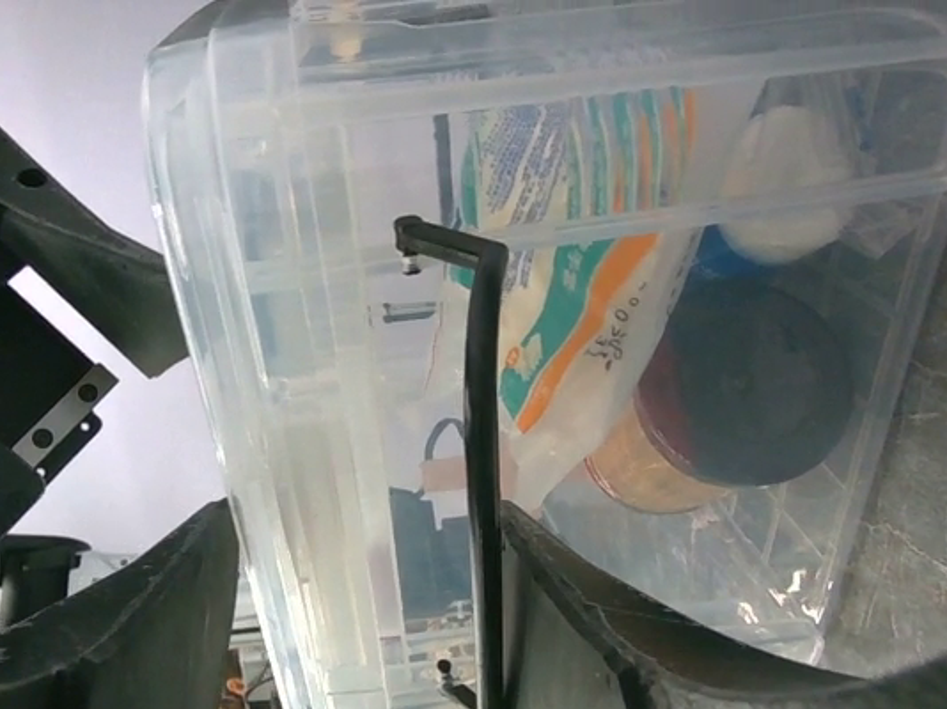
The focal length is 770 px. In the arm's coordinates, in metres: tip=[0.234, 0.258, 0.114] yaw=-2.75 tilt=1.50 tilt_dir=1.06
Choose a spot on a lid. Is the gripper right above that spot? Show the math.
Lid: at (745, 385)
Going straight down, the gripper lands at: (913, 464)
Offset right in the picture ≈ -0.019 m
Offset up in the picture ≈ -0.003 m
Picture right, in the arm's axes = (cos(yaw), sin(yaw)) = (cos(-2.75), sin(-2.75)) = (-0.924, -0.382)
Picture up, in the arm's axes = (-sin(yaw), cos(yaw)) = (0.382, -0.924)
Move = offset right × picture right + offset up × picture up = -0.019 × (-0.924, -0.382) + (-0.003) × (0.382, -0.924) = (0.016, 0.010) m
Target = tip + move = (0.234, 0.258) + (0.016, 0.010) = (0.250, 0.268) m
Length of the move = √(0.016² + 0.010²) = 0.019 m
Lined up (within 0.02 m)? 0.019 < 0.02, so yes
